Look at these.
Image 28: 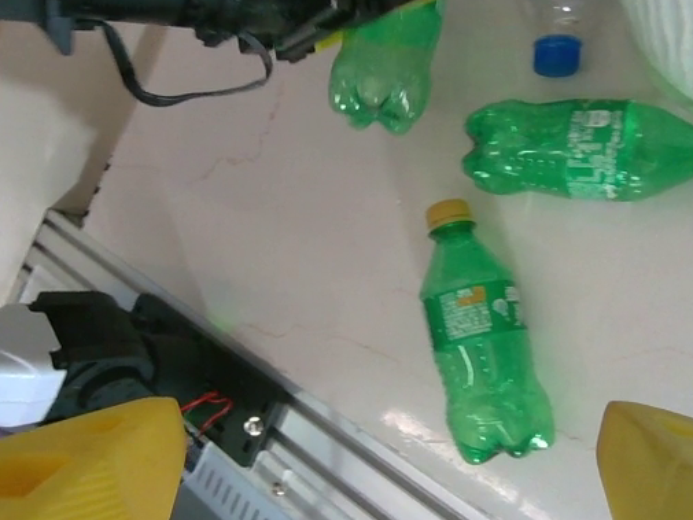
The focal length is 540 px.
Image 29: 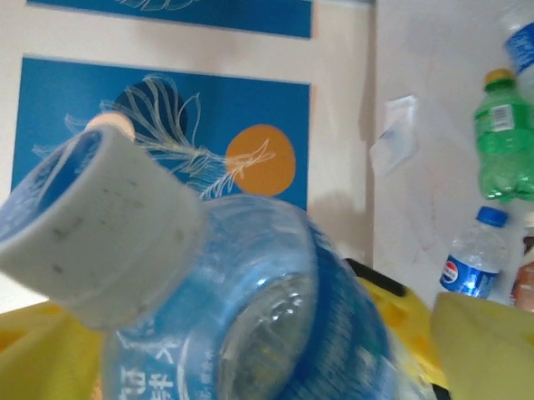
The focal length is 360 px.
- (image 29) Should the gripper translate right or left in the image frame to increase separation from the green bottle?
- left
